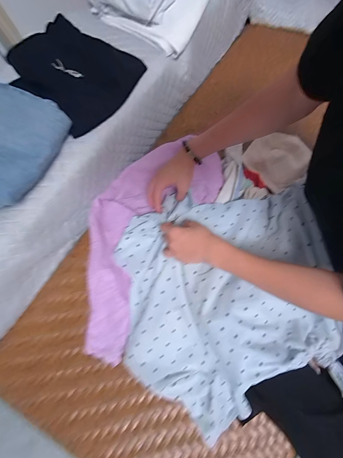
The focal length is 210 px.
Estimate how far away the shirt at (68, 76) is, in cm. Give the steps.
Edges: (27, 37), (117, 111)
True size ≈ 24.9 cm
Apparent size = √((117 - 27)² + (111 - 37)²) = 117 px
Depth = focal length × true size / apparent size = 210 × 24.9 / 117 = 44.7 cm
